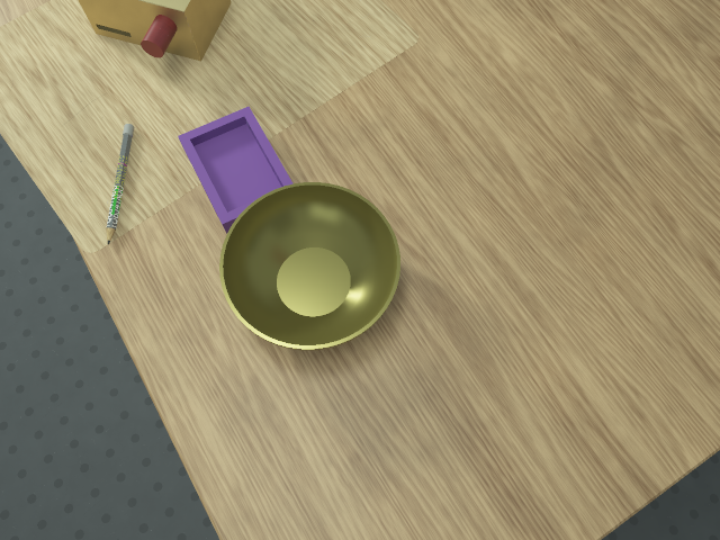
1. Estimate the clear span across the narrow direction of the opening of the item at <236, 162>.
0.050 m
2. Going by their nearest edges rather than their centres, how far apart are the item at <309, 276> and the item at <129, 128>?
0.107 m
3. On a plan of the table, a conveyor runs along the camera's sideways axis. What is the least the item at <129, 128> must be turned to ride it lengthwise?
90 deg
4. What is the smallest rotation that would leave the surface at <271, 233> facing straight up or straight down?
42 deg
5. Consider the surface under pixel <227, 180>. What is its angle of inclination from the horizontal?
0 deg
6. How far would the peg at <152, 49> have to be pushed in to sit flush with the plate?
0.029 m
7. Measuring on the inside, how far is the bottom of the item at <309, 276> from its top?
0.041 m
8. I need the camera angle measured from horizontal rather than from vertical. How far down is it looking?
68 deg
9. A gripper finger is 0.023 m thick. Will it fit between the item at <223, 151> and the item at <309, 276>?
no
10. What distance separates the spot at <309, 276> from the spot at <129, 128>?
0.208 m
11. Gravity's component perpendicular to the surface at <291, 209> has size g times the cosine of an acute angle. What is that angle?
52 deg
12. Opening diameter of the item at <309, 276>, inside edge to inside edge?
0.126 m
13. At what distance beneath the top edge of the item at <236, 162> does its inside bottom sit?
0.011 m
